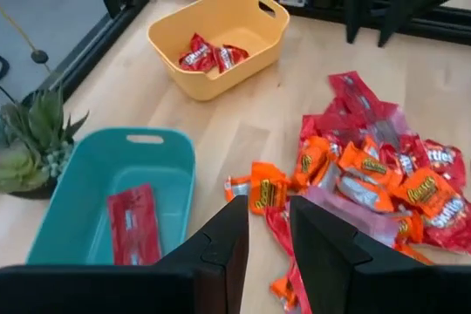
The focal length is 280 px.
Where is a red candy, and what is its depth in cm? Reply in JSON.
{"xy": [197, 60], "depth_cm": 48.5}
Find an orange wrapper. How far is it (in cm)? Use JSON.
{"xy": [426, 191], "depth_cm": 34.2}
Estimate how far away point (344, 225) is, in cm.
7.8
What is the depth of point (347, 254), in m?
0.063
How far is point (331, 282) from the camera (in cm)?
7.2
